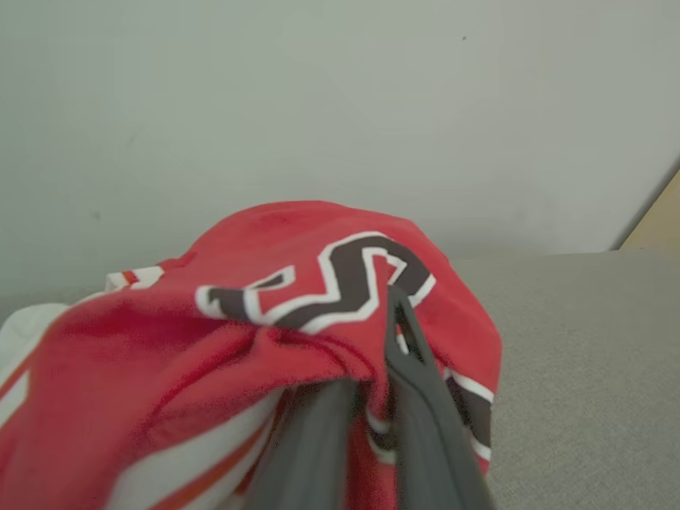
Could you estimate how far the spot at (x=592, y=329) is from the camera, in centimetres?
31.9 centimetres
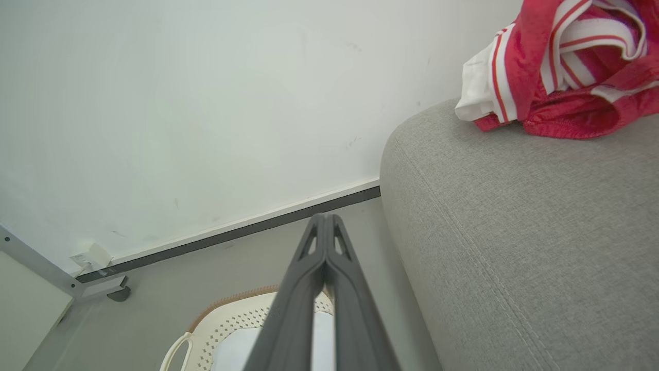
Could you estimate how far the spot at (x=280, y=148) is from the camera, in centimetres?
69.7 centimetres
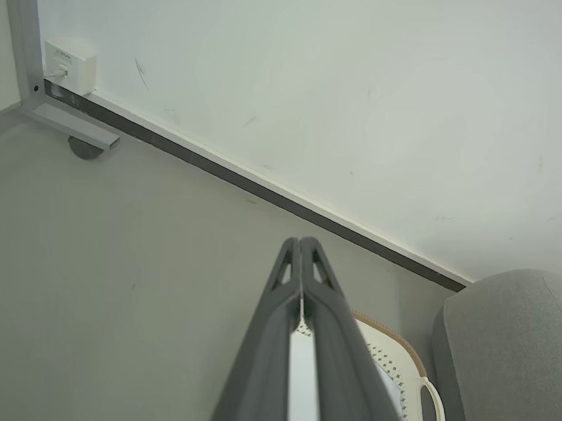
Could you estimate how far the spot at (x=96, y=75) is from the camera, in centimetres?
70.0 centimetres
